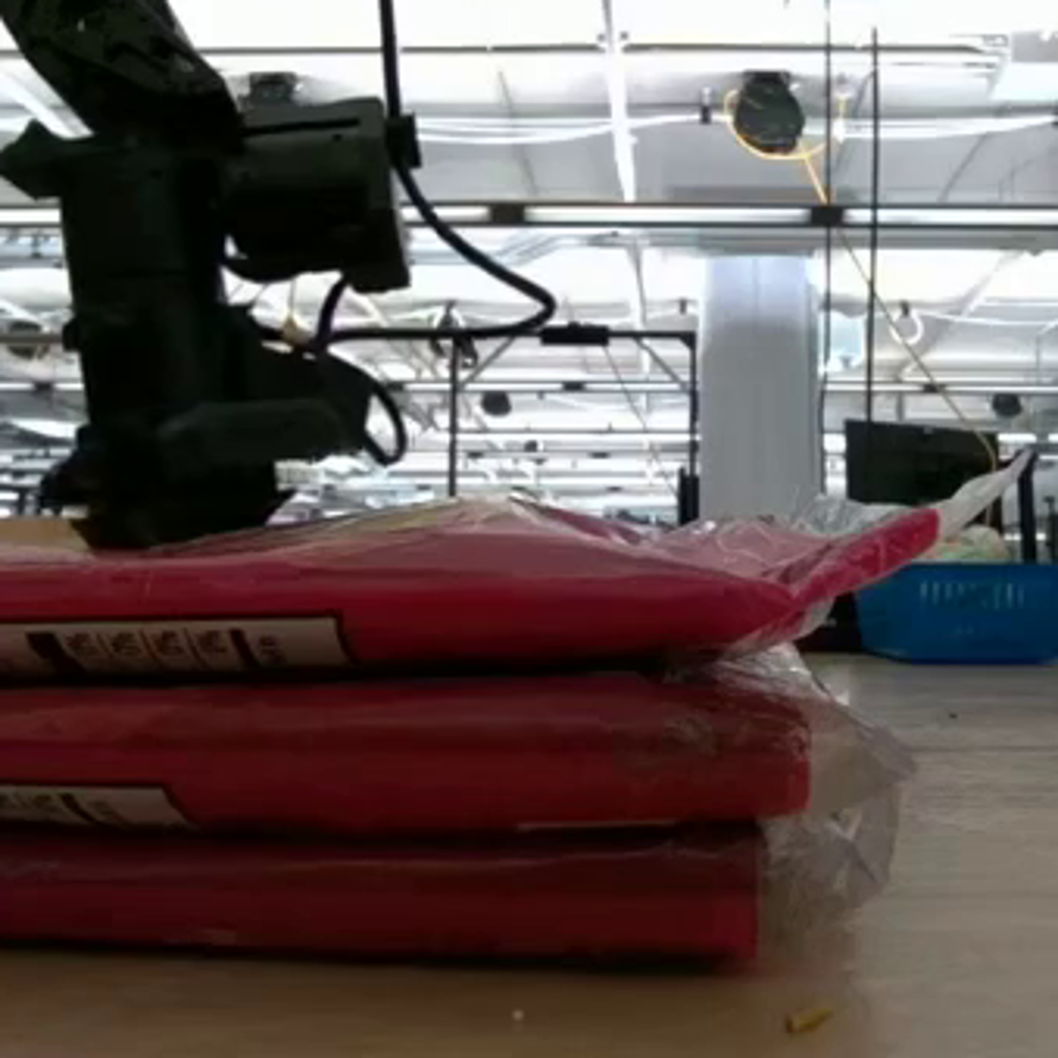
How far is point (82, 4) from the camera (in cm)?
38.0
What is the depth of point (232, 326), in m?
0.408
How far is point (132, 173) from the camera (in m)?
0.386
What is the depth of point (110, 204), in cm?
38.3
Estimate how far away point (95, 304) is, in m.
0.374
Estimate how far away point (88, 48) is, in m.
0.379
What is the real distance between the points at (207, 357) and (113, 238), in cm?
5.3
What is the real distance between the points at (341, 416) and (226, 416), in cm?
4.1
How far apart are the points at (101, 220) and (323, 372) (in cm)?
9.8
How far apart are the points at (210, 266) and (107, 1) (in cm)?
10.1
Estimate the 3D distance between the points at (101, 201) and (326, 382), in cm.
10.5
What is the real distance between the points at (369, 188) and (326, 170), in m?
0.018
